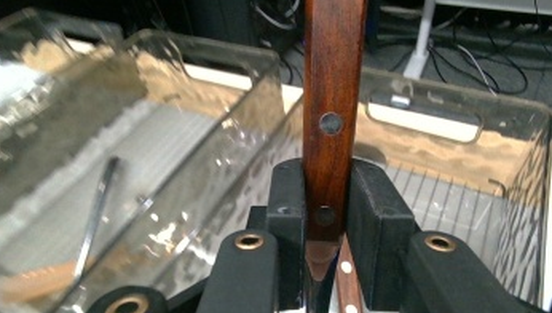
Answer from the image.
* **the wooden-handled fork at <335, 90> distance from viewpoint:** 83mm
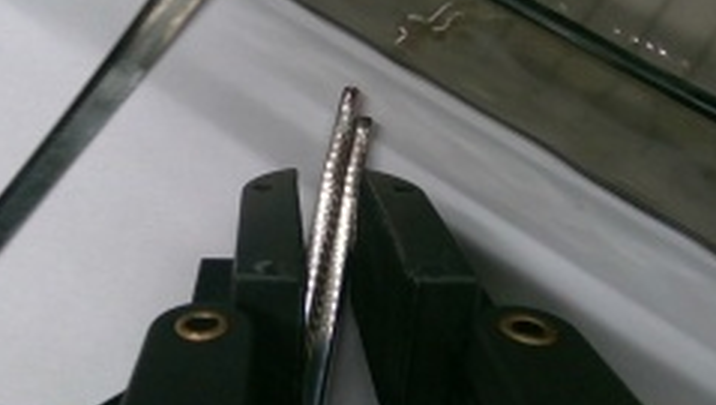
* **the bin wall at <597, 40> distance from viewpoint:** 94mm
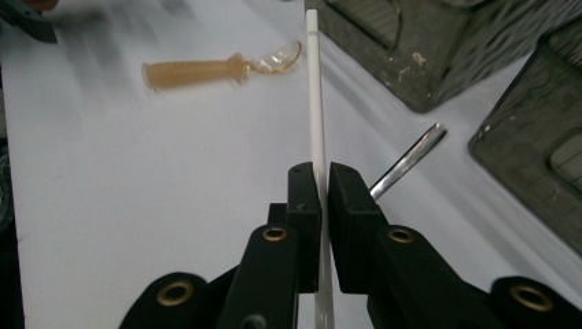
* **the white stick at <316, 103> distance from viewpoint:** 114mm
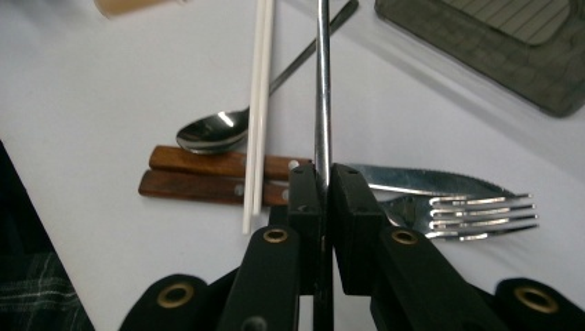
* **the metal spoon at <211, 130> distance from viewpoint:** 173mm
